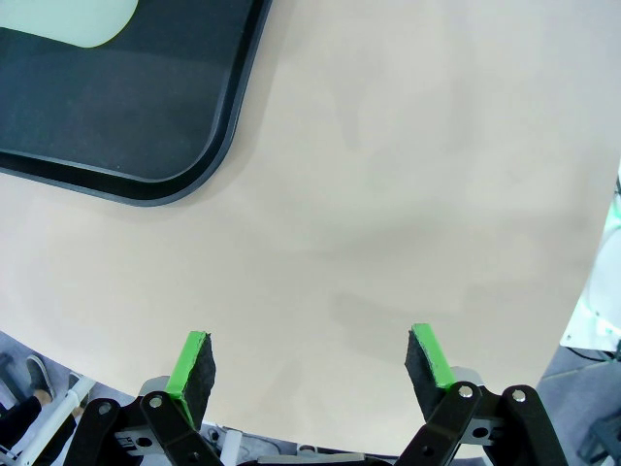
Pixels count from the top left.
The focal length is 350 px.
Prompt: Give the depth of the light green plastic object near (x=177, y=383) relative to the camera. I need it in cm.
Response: 9.8

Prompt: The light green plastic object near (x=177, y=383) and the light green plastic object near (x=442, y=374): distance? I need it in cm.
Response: 8.3

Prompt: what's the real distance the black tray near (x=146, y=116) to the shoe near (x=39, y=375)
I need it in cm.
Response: 169.7

